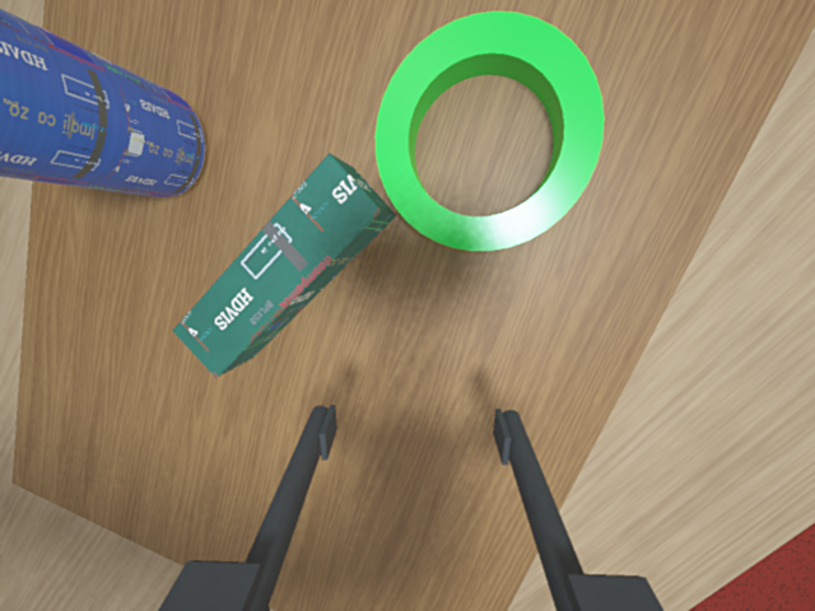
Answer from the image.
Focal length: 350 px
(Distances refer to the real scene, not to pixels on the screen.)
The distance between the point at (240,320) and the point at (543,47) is 20.7cm.
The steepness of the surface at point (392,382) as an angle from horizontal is 0 deg.
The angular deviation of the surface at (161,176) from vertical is 0 deg.
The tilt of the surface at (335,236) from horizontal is 0 deg.
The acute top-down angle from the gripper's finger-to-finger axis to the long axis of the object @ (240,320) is 43 deg.
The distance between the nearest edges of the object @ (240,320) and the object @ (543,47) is 0.5cm.
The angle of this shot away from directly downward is 15 deg.
